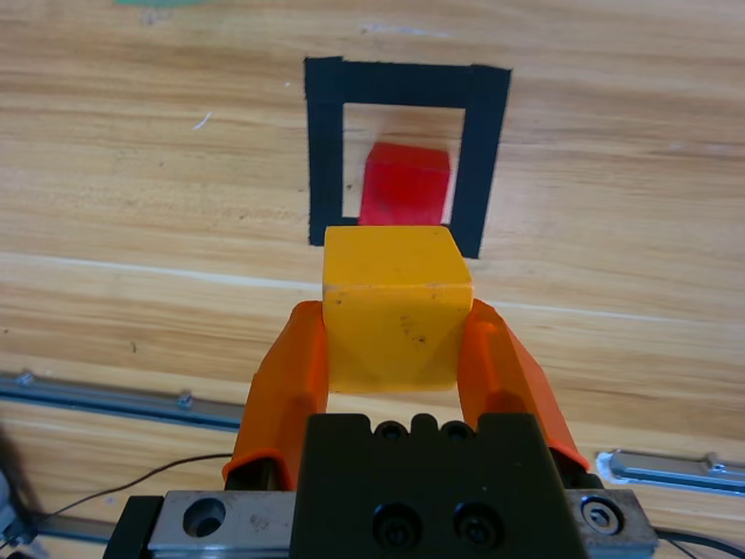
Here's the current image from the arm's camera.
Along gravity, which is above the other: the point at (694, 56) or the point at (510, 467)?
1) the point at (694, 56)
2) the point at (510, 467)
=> 2)
